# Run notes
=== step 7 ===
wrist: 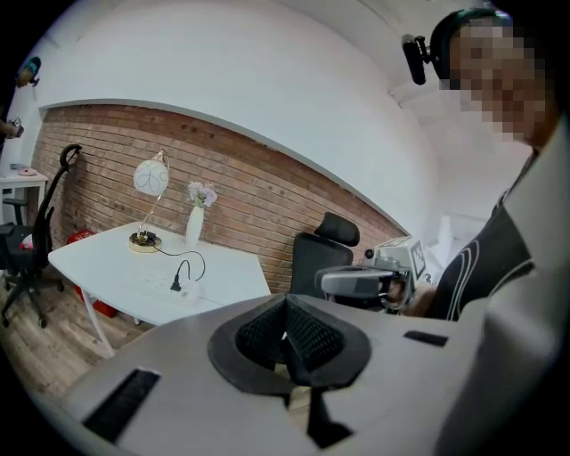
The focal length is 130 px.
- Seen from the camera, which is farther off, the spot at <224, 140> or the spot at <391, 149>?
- The spot at <391, 149>.
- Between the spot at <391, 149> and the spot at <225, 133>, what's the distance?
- 1438 mm.
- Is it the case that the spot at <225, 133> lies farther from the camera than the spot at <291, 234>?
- Nope.
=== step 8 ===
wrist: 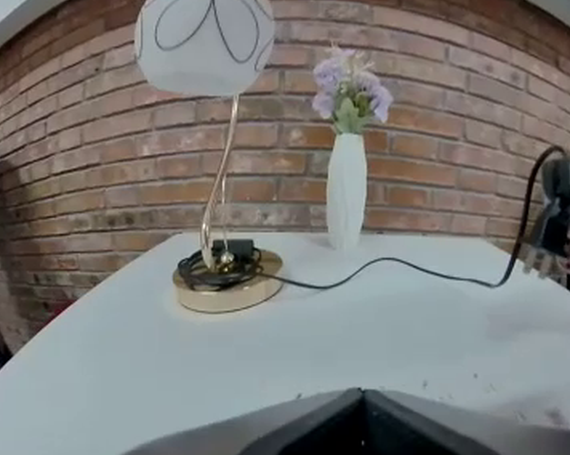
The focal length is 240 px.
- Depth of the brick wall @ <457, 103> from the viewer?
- 462 mm.
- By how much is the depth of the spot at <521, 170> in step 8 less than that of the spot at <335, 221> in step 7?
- 396 mm.
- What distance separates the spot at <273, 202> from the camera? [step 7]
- 867 mm.
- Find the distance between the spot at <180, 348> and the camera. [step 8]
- 224 mm.
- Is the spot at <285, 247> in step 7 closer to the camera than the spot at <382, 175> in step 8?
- Nope.
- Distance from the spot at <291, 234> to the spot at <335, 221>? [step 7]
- 316 mm.
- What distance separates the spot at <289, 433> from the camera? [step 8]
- 56 mm.
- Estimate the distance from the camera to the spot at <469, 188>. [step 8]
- 503 mm.
